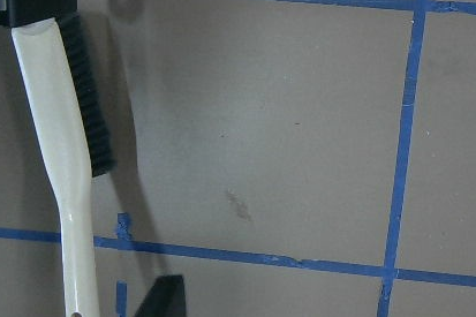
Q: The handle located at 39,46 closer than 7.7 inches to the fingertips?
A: No.
